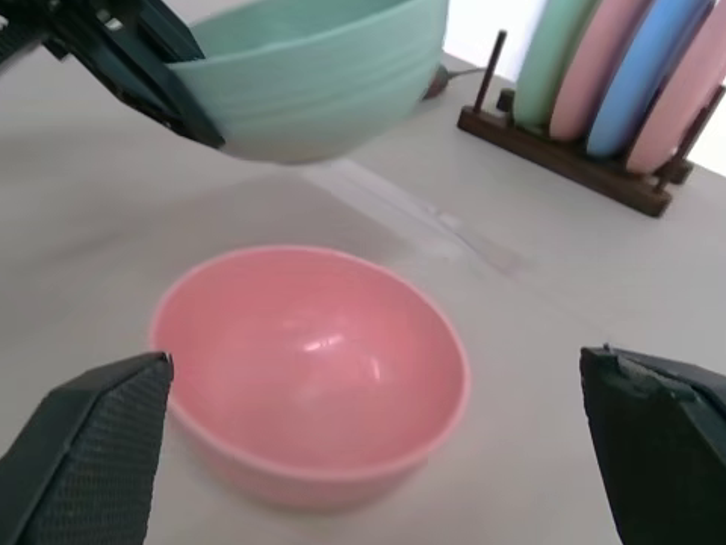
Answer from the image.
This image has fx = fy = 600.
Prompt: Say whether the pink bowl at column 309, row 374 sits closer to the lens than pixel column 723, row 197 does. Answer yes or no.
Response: yes

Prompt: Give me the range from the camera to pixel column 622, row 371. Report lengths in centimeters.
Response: Looks like 9.0 cm.

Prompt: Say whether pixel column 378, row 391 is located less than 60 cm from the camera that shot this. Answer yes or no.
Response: yes

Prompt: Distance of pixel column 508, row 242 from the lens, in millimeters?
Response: Pixel column 508, row 242 sits about 449 mm away.

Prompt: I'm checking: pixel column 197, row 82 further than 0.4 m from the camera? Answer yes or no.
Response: no

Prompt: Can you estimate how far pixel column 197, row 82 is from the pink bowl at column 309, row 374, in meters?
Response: I get 0.141 m.

